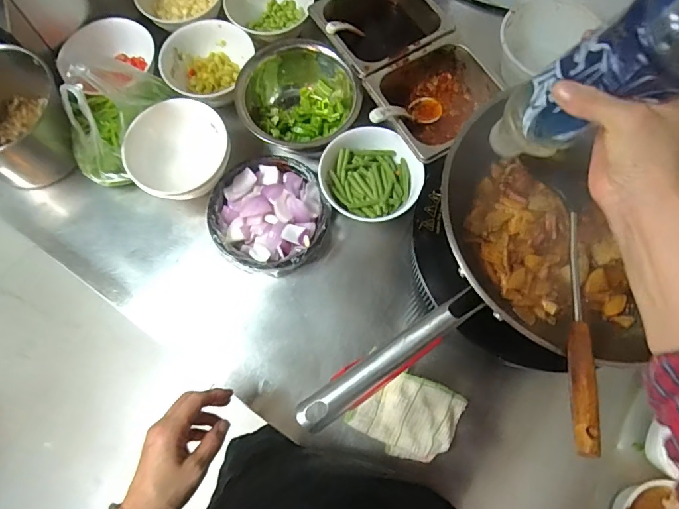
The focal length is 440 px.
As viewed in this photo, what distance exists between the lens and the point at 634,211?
0.311 m

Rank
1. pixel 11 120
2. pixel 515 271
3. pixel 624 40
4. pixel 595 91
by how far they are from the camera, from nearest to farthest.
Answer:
pixel 624 40 → pixel 595 91 → pixel 515 271 → pixel 11 120

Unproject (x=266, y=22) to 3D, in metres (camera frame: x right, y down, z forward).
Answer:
(-0.126, -0.404, 0.757)

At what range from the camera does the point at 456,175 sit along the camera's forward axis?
0.496 meters

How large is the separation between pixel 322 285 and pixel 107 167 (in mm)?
351

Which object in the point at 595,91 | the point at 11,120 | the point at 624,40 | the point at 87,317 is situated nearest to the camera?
the point at 624,40

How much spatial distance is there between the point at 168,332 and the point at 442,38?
1.303 metres

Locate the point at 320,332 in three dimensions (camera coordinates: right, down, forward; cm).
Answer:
(-2.6, 10.8, 60.4)

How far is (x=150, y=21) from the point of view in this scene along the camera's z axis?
0.729m

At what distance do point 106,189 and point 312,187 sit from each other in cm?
33.2

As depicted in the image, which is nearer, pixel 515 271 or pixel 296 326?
pixel 515 271

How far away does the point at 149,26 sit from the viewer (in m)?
0.731

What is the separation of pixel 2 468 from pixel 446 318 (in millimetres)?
1574

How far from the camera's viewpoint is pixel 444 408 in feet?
1.808

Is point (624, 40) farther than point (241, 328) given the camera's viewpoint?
No

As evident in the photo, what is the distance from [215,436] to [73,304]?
1.364m

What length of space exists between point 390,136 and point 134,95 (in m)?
0.361

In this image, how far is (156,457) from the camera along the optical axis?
0.413 meters

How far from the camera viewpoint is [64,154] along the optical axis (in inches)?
25.68

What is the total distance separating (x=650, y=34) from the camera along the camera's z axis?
0.266 meters

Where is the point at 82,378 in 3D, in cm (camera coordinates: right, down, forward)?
(-86.2, 41.7, 146.2)

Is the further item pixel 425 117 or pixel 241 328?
pixel 241 328

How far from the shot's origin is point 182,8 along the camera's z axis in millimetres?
732
